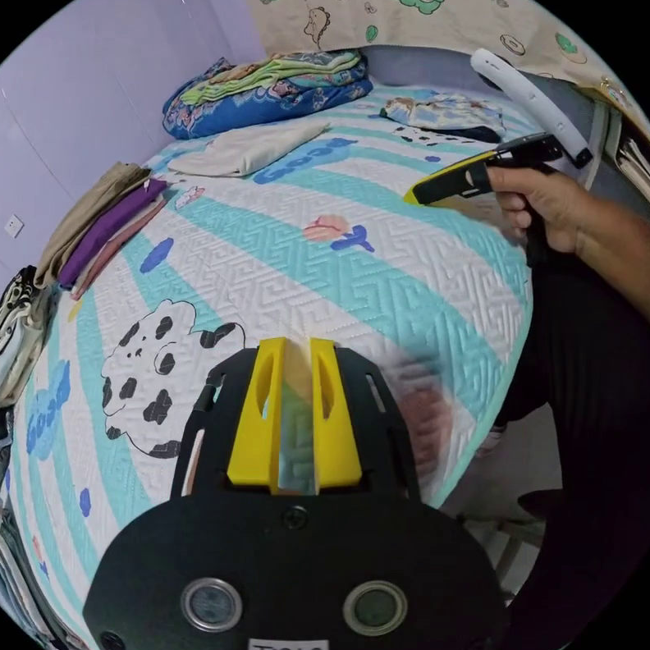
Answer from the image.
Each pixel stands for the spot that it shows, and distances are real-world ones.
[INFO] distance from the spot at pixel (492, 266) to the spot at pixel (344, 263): 173 mm
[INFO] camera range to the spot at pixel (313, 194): 334 mm
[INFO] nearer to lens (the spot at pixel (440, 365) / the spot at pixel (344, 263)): the spot at pixel (440, 365)
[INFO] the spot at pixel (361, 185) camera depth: 332 mm
